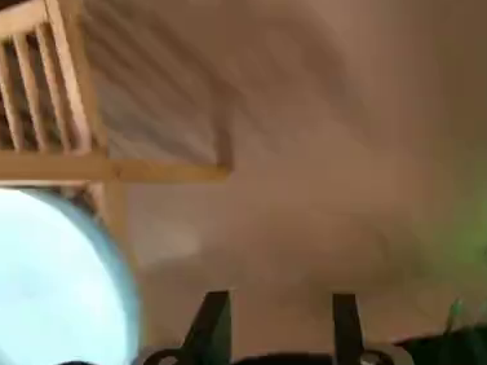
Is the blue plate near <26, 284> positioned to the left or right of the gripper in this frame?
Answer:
left
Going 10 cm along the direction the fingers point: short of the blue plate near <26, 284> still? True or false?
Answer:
true
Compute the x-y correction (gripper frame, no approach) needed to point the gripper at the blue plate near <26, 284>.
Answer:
left by 21.5 cm, down by 8.4 cm
